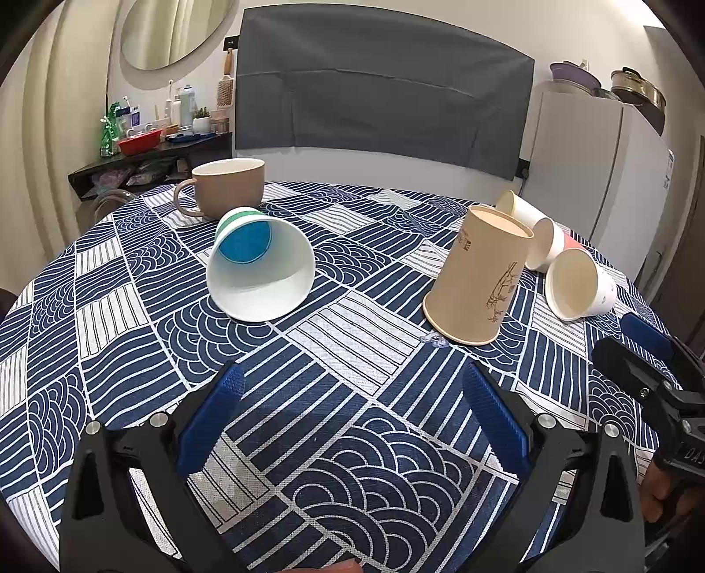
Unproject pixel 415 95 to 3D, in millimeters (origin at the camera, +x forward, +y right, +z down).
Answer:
(793, 230, -701)

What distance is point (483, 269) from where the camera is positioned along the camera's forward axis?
6.36 inches

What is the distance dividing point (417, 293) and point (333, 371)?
0.366ft

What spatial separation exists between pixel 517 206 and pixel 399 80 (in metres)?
0.741

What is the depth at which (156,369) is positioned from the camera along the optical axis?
0.450 ft

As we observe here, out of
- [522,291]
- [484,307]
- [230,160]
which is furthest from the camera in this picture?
[230,160]

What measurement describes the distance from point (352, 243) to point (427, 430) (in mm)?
214

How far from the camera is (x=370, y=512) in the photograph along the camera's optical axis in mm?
94

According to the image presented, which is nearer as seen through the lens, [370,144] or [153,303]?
[153,303]

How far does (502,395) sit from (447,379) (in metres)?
0.086

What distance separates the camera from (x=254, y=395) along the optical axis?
0.139m

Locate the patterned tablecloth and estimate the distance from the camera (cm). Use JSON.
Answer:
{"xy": [344, 335], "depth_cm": 18.6}

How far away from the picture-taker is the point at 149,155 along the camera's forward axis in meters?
0.610

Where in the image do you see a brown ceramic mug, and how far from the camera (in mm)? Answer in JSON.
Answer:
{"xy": [229, 187], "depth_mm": 284}

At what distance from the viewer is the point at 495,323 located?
0.592 ft

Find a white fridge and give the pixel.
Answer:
(595, 176)

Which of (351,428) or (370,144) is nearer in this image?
(351,428)

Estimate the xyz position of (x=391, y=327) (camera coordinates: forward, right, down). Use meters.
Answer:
(0.197, 0.029, 0.029)

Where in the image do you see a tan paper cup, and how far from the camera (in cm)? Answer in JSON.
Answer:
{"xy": [480, 276], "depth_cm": 16.4}

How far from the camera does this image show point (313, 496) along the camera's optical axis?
0.322 feet

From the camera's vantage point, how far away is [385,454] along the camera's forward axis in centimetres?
12.0
